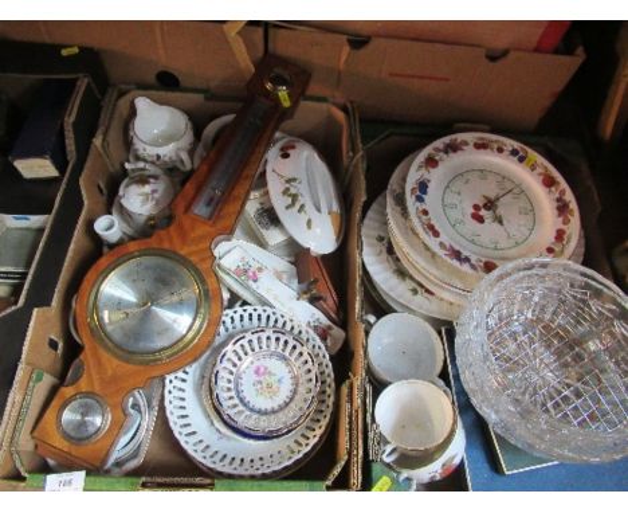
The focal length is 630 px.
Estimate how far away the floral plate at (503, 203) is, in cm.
95.3
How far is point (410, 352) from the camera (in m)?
0.913
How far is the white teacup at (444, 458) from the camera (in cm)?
79.3
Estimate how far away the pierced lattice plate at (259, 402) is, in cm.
82.2
